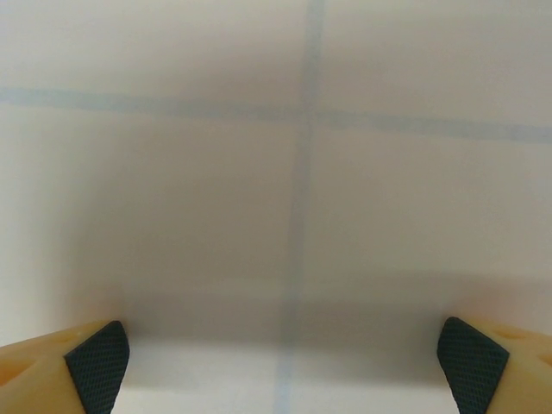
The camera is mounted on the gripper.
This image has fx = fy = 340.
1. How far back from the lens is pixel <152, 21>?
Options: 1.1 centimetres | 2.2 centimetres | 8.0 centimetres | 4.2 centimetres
8.0 centimetres
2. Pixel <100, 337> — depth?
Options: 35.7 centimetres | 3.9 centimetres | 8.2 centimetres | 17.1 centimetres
8.2 centimetres
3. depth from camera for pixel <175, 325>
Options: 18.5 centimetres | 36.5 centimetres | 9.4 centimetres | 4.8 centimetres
9.4 centimetres
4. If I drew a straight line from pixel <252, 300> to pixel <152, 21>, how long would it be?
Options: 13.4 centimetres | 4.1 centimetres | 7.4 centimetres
7.4 centimetres
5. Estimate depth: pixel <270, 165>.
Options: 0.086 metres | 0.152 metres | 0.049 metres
0.086 metres
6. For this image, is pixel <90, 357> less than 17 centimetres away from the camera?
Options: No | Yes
Yes
